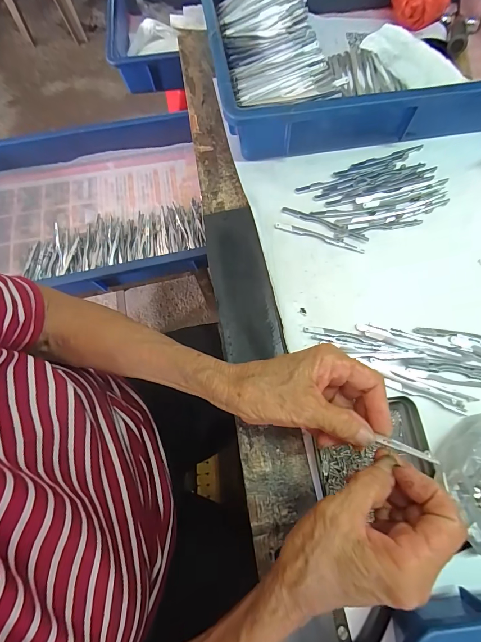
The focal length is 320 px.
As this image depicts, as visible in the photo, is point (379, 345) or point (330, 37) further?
point (330, 37)

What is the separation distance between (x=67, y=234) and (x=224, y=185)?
0.334 m

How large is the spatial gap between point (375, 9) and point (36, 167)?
632 millimetres

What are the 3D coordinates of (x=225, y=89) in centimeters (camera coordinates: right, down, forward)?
(-1.4, -25.1, 33.8)

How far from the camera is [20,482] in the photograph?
0.211m

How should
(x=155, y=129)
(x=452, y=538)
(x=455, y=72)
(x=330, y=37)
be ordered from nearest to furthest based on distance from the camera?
(x=452, y=538) → (x=455, y=72) → (x=330, y=37) → (x=155, y=129)

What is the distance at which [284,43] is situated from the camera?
0.358 meters

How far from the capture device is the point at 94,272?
1.582ft

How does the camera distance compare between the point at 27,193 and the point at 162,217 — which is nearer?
the point at 162,217

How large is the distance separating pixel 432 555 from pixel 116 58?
0.833m

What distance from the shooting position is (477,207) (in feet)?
1.151

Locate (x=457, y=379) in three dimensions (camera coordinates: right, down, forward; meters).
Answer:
(0.208, 0.054, 0.293)

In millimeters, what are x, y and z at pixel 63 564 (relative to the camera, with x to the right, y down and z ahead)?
(-108, 150, 223)

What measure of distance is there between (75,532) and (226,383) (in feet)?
0.447

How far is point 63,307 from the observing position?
0.289 m

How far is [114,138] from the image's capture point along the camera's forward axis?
23.66 inches

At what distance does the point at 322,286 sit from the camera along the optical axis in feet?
1.091

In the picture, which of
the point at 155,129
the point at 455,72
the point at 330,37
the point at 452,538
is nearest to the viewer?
the point at 452,538

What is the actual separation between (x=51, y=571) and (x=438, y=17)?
2.437 feet

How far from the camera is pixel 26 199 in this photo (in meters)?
0.629

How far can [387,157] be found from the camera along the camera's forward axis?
0.375m

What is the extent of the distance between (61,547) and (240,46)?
1.706ft
